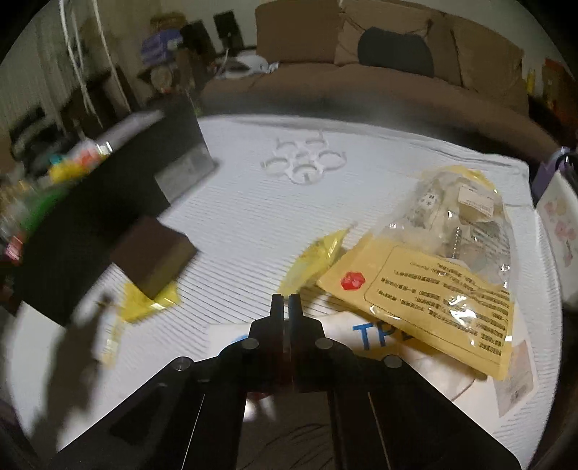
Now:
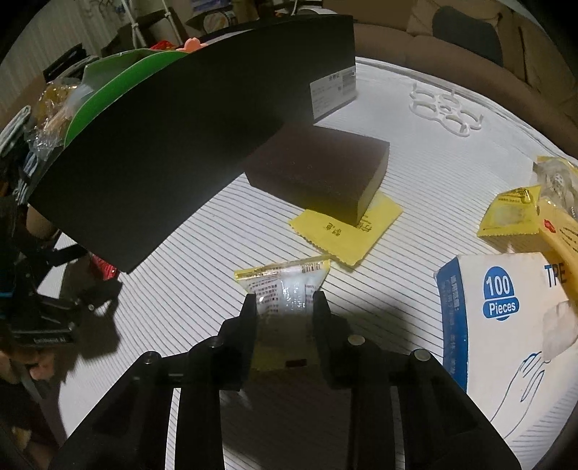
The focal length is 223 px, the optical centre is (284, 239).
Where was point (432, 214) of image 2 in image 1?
[226, 282]
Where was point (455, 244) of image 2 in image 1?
[241, 309]
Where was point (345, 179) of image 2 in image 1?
[146, 267]
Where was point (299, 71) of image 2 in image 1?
[143, 172]
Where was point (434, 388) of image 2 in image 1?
on the gripper
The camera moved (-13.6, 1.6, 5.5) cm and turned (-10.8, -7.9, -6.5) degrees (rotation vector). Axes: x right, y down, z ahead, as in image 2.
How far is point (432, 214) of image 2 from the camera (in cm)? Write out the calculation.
In image 1: (226, 282)
Lens distortion: too large to triangulate
Depth by eye ≈ 13.9 cm
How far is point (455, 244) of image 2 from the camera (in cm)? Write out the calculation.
In image 1: (241, 309)
Lens distortion: too large to triangulate
Depth by eye ≈ 12.3 cm
